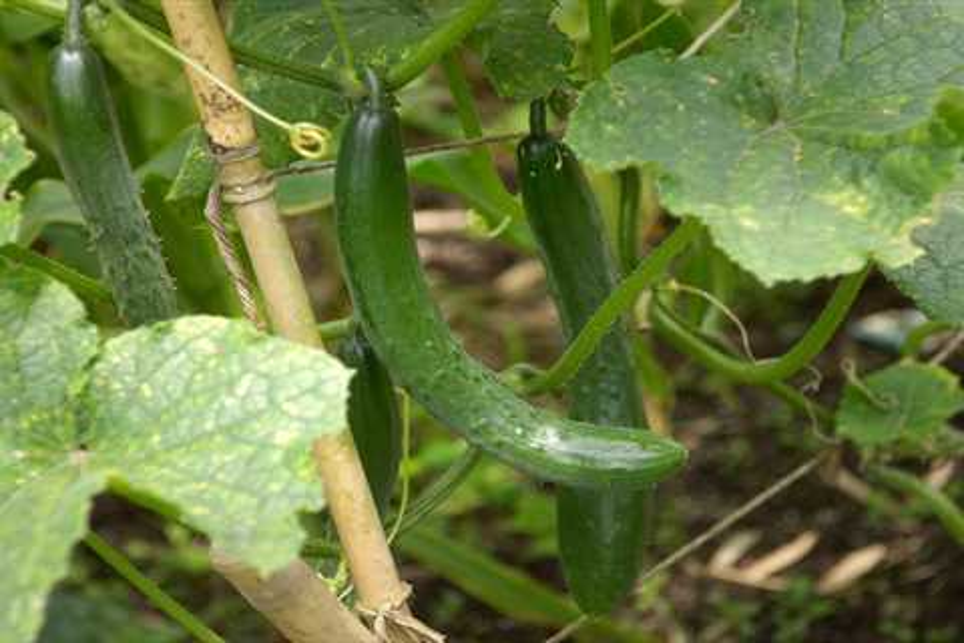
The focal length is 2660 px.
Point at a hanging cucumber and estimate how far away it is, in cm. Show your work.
Pixel: (601, 374)
Edge pixels: (541, 101), (613, 603)
Size in the image = sqrt((613 - 541)^2 + (603 - 101)^2) = 507 px
Actual size: about 21.5 cm
Depth = focal length * actual size / size in the image = 2660 * 21.5 / 507 = 112.8 cm
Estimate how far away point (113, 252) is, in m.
0.991
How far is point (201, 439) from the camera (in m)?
0.905
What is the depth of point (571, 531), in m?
1.145
